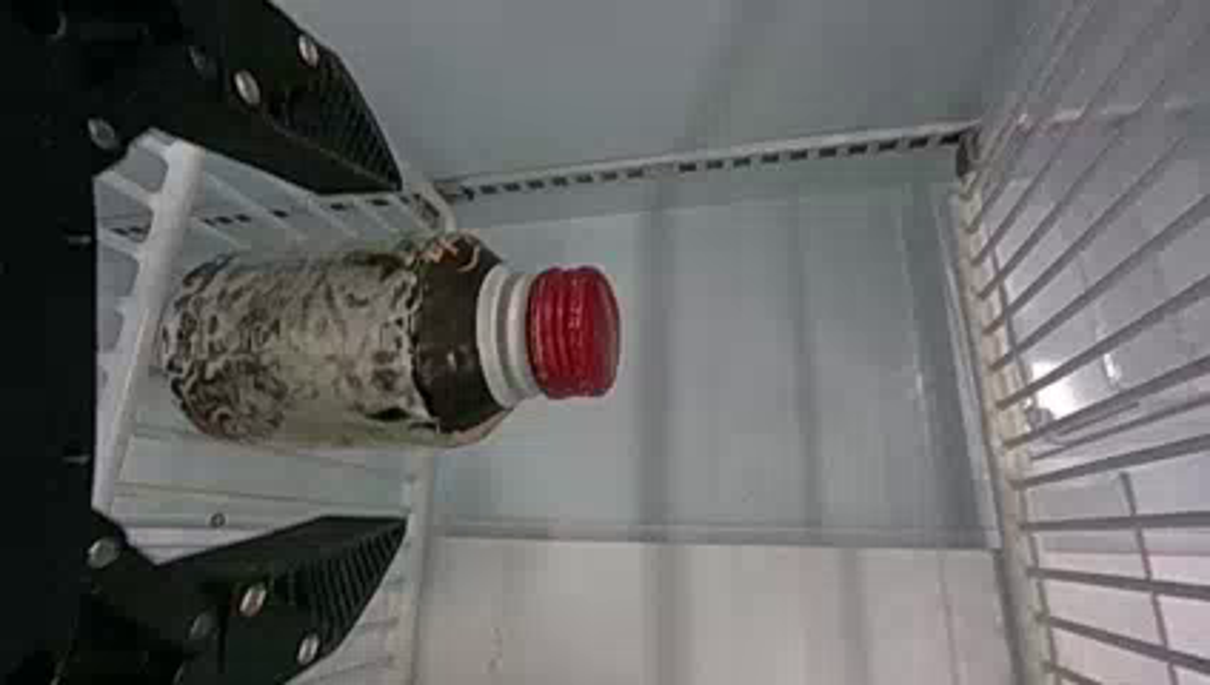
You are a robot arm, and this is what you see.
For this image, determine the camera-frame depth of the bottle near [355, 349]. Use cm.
Its depth is about 16.2 centimeters.
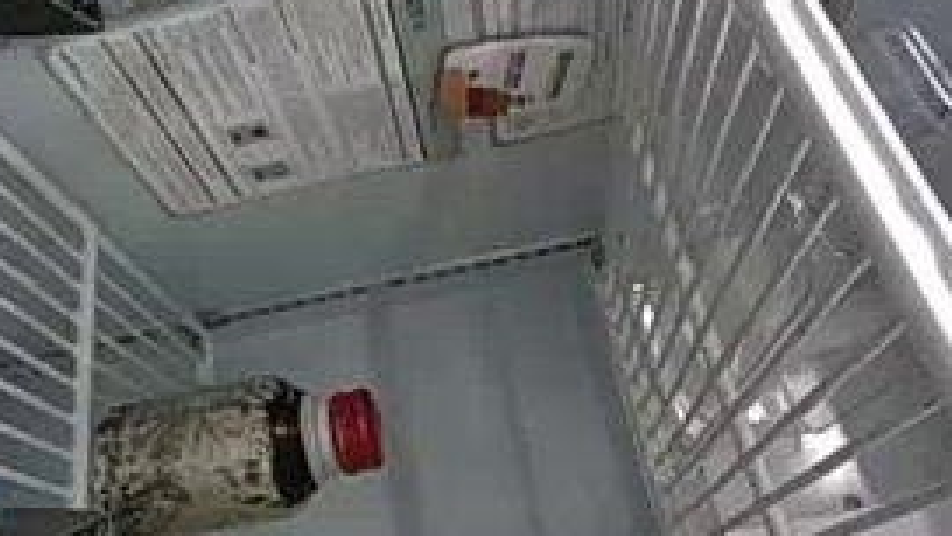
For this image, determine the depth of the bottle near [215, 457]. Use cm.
Its depth is about 33.1 centimeters.
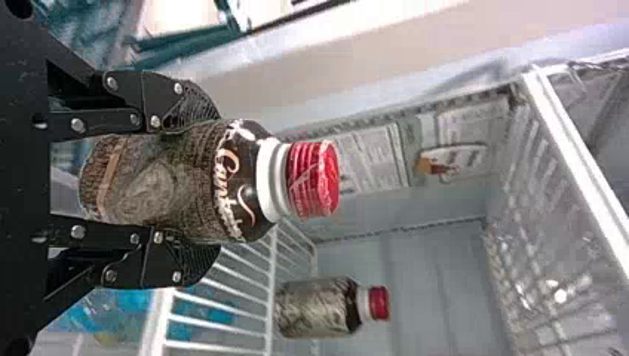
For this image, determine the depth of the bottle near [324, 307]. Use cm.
Its depth is about 35.2 centimeters.
